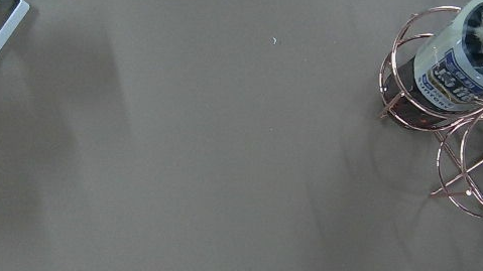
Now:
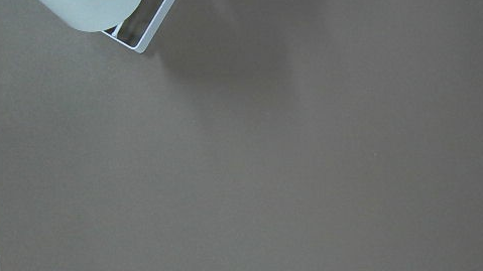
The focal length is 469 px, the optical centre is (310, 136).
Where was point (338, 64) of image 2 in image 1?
[86, 209]
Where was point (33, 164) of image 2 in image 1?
out of view
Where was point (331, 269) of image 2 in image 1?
out of view
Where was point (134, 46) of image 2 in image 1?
out of view
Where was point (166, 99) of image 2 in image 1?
out of view
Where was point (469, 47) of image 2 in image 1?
[206, 189]
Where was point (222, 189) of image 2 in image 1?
out of view
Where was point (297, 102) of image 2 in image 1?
[47, 246]
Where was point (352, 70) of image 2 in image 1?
[99, 213]
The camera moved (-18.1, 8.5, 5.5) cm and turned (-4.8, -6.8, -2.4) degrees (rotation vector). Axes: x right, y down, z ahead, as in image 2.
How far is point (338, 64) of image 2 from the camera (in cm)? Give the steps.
In image 1: (86, 209)
Lens distortion: small
Without the rotation = (86, 209) rotated by (4.8, 6.8, 2.4) degrees = (151, 159)
Shift in x = 151 - 338 = -187 px
Pixels from centre = 151 - 310 = -159 px
Depth = (focal length * move right - pixels from centre * move ahead) / shift = (469 * (-18.1) - (-159) * 5.5) / (-187) = (-8488.9 - (-874.5)) / (-187) = -7614.4 / (-187) = 40.7 cm
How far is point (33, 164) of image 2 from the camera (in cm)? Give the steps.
In image 1: out of view, so can't triangulate
Depth ≈ 42.4 cm
